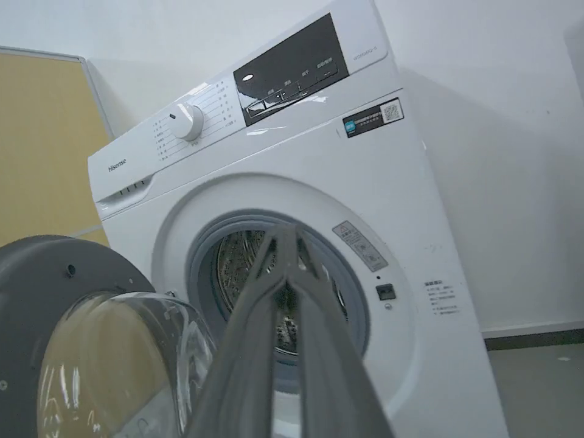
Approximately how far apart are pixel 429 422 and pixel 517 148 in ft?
2.163

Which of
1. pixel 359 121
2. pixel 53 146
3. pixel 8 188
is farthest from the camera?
pixel 53 146

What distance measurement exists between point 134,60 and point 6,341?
3.697 ft

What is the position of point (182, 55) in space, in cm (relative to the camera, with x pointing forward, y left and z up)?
(99.3, 37.6, 56.1)

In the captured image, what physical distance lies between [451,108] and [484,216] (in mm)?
295

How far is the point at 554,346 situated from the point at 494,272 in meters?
0.248

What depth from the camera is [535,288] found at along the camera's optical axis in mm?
789

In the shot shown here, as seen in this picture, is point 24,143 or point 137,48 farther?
point 137,48

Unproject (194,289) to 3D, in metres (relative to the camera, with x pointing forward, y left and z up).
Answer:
(0.569, 0.188, -0.135)

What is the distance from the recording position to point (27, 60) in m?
0.992

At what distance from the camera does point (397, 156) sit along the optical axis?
34.9 cm

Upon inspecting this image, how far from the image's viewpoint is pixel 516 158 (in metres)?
0.740

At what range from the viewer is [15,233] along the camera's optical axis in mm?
879

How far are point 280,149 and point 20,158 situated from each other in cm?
103.0

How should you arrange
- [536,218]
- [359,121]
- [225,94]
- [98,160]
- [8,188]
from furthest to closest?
[8,188]
[536,218]
[98,160]
[225,94]
[359,121]

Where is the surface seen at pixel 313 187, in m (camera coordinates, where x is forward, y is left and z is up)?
(0.401, -0.028, 0.042)

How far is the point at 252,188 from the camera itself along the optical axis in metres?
0.458

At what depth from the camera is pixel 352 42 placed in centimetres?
34.8

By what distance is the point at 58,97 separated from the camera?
3.484ft

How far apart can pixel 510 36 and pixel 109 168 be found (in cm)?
93.4

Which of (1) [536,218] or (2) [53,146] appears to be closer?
(1) [536,218]

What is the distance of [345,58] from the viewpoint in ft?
1.154

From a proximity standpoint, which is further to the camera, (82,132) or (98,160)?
(82,132)
